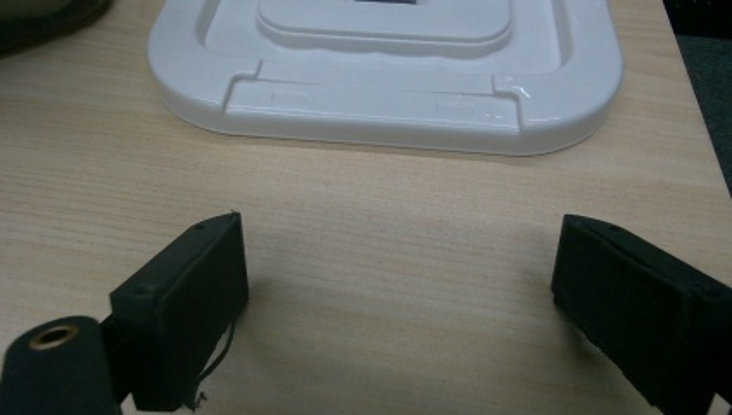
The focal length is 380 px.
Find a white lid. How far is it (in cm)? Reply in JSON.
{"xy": [463, 75], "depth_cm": 13.3}
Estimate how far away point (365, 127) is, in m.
0.121
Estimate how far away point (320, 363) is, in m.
0.096
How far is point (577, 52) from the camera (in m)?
0.130
